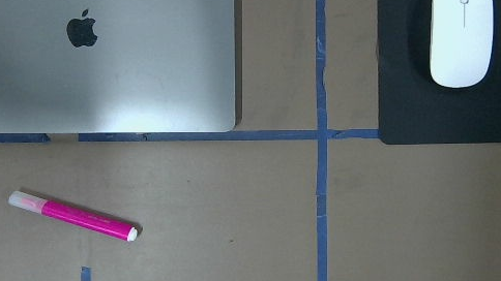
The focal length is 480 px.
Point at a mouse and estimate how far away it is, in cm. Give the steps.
Position in the image: (462, 0)
Opposite edges: (430, 28), (492, 30)
Size in the image = sqrt((492 - 430)**2 + (30 - 28)**2) = 62 px
Physical size ~ 5.9 cm
Depth = focal length * physical size / size in the image = 480 * 5.9 / 62 = 45.7 cm
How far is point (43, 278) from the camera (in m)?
0.50
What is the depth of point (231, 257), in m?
0.50
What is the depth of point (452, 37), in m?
0.46
